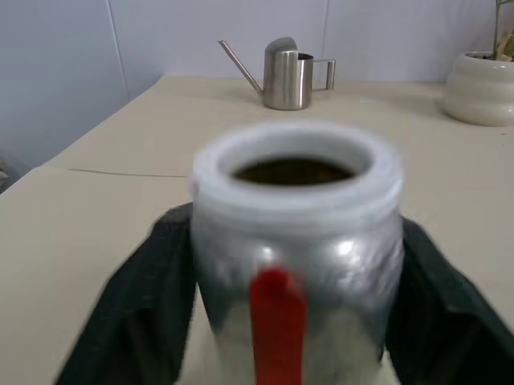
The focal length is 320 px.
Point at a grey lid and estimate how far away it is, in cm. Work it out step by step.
Pixel: (284, 44)
Endpoints: (267, 46), (295, 43)
Span in the image = √((295 - 267)² + (46 - 43)²) = 28 px
True span ≈ 4.2 cm
Depth = focal length × true span / span in the image = 320 × 4.2 / 28 = 48.0 cm
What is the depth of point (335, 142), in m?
0.08
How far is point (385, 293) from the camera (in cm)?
6.3
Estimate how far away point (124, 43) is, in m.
0.66
